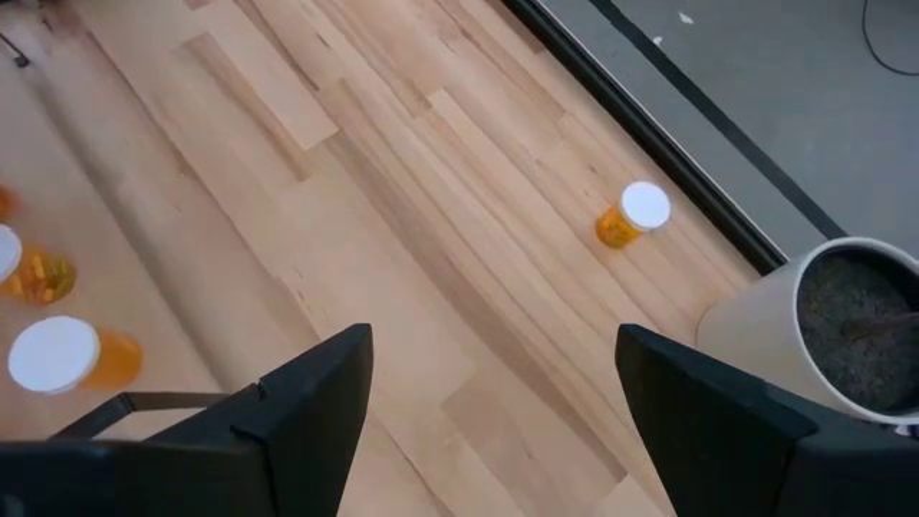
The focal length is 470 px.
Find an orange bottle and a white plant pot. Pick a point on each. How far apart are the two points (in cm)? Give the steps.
Orange bottle: pixel (68, 354), depth ≈ 28.1 cm
White plant pot: pixel (748, 335), depth ≈ 36.8 cm
Offset across the image ≈ 47.0 cm
Depth offset = 36.8 - 28.1 = 8.7 cm
Straight-line distance = √(offset across the image² + depth offset²) = √(47.0² + 8.7²) = 47.8 cm
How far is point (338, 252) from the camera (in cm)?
43.2
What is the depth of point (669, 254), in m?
0.476
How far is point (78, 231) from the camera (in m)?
0.365
